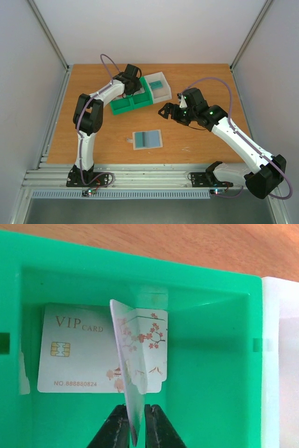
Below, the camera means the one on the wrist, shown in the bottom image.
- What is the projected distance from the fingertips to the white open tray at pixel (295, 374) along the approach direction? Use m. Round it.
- 0.10 m
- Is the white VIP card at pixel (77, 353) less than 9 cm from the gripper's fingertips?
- Yes
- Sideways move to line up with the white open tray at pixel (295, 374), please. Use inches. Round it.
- 6 in to the right
